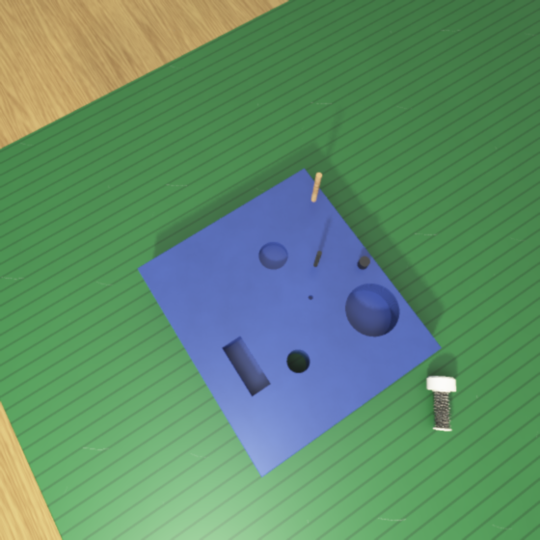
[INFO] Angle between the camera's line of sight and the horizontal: 74°
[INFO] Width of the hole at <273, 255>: 1 in
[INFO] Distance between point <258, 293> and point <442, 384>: 7 in
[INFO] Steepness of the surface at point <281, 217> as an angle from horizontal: 0°
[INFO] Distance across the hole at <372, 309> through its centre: 2 in
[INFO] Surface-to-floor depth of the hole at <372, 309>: 1 in
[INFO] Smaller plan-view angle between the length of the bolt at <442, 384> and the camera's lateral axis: 85°
